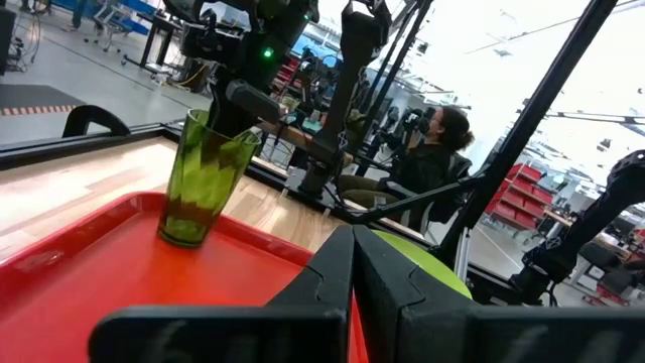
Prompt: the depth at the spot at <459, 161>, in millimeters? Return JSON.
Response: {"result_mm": 2306}

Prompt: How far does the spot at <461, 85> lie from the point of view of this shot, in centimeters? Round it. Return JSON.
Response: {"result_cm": 510}

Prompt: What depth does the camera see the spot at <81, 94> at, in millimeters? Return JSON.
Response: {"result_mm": 3178}

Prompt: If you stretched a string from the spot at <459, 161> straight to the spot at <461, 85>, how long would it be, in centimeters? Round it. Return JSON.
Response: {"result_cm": 334}

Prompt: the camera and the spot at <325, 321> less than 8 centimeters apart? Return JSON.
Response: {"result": true}

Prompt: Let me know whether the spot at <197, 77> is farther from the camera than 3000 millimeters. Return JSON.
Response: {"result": true}

